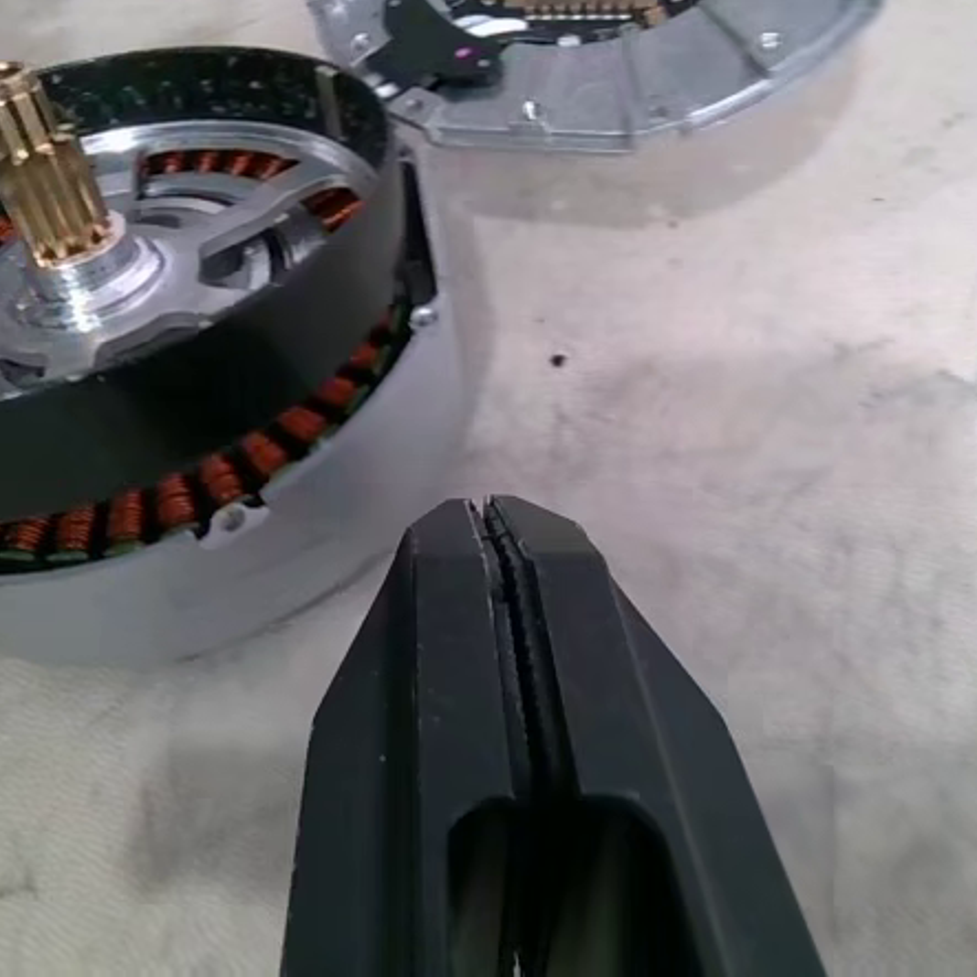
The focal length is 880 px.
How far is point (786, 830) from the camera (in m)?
0.091
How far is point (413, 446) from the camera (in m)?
0.111
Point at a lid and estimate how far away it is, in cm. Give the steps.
Position in the image: (510, 34)
Endpoints: (320, 35), (854, 35)
Apparent size = 854 - 320 = 534 px
Actual size ≈ 7.9 cm
Depth = focal length × actual size / apparent size = 880 × 7.9 / 534 = 13.0 cm
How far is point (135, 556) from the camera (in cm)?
9.1
